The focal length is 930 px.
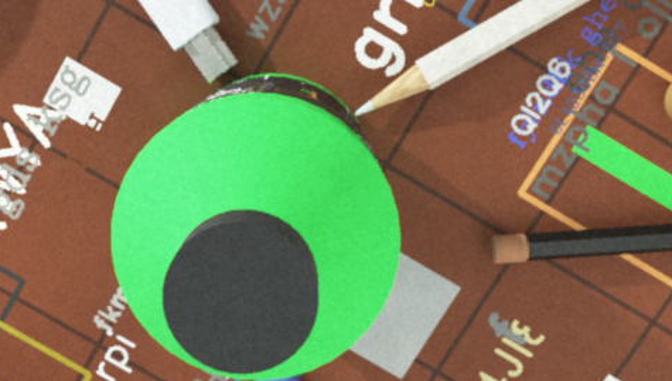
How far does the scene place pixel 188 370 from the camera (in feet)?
1.115

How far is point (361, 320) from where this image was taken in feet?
0.725

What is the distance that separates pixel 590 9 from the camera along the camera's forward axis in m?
0.321

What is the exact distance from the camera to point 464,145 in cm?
32.8

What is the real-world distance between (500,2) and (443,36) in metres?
0.022

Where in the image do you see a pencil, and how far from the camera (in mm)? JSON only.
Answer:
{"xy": [505, 29], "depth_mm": 311}

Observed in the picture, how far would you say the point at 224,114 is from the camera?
0.213 metres

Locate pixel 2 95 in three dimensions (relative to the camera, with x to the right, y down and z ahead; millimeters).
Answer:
(-117, -33, 320)

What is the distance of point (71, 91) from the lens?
32.1 cm

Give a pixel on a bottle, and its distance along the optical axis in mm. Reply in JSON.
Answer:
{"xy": [252, 247], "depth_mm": 175}

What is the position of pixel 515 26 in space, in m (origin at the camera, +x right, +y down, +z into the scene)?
(0.059, -0.054, 0.311)

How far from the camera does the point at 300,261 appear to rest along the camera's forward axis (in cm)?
17.5

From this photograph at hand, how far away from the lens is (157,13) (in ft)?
1.001
